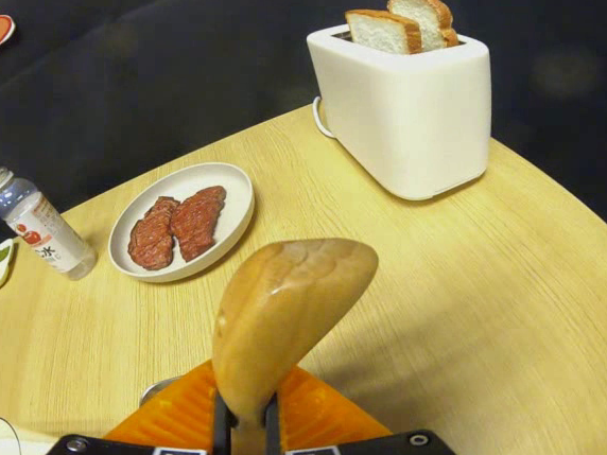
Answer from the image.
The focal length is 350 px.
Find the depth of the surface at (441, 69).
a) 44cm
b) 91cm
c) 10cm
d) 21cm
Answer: d
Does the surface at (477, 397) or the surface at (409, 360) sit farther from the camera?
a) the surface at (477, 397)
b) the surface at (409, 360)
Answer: b
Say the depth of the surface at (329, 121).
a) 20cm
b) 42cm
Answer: b
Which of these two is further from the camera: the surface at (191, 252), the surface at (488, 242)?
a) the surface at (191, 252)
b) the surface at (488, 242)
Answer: a
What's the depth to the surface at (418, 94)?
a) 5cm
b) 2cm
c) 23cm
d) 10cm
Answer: c
